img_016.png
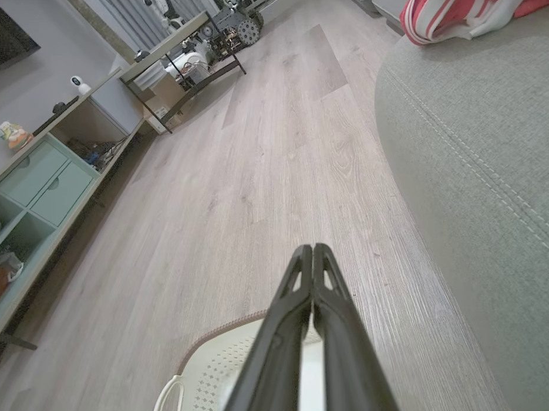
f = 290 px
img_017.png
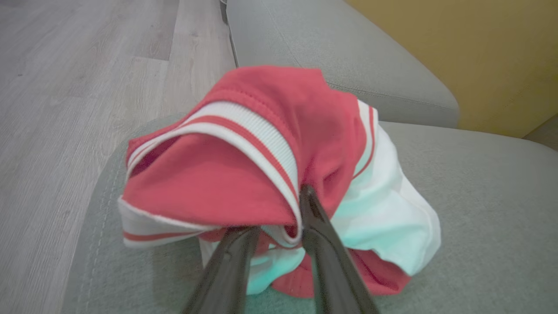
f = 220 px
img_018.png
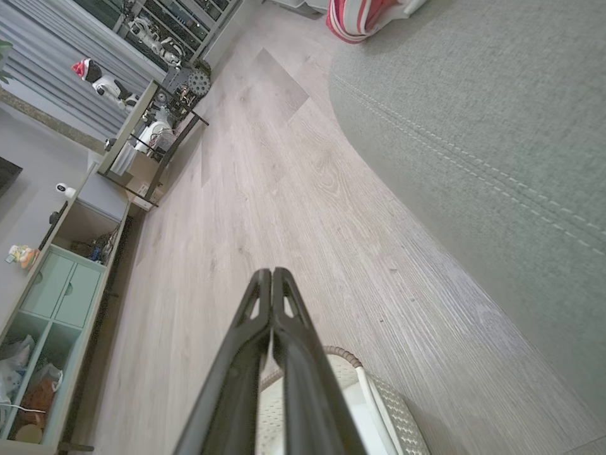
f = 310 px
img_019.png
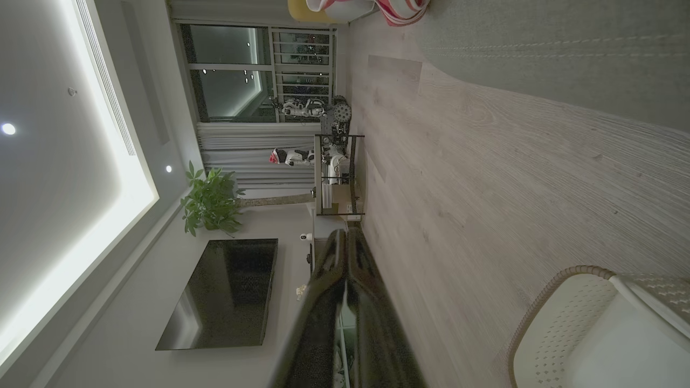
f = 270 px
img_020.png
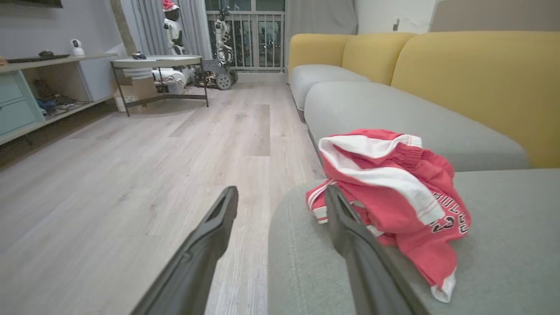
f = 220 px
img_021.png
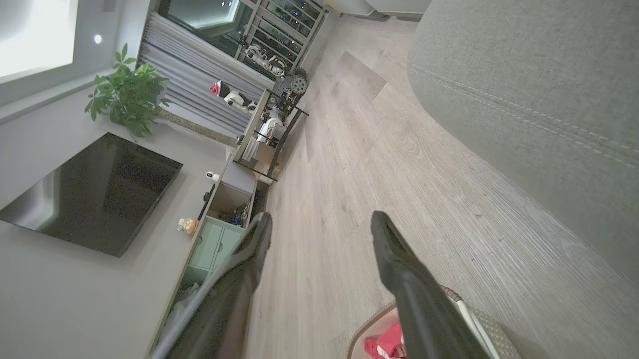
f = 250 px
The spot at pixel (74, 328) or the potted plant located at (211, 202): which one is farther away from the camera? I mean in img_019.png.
potted plant located at (211, 202)
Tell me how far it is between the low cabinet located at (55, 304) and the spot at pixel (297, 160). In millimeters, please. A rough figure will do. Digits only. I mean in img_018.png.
1373
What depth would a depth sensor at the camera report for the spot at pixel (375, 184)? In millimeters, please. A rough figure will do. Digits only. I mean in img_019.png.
2117
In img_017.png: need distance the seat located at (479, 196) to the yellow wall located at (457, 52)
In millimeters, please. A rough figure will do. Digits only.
605
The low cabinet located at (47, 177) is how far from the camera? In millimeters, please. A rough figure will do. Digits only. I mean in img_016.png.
1590
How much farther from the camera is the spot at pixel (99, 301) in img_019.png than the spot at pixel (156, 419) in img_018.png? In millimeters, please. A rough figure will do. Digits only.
1399
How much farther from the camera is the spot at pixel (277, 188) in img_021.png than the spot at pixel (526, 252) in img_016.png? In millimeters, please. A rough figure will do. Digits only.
2149
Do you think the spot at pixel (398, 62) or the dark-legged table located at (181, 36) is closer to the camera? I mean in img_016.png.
spot at pixel (398, 62)
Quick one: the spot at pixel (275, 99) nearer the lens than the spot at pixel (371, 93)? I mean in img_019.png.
Nope.
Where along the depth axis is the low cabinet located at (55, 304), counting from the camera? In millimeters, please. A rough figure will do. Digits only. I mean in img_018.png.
1424
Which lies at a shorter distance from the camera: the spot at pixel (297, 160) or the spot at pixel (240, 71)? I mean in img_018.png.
spot at pixel (297, 160)
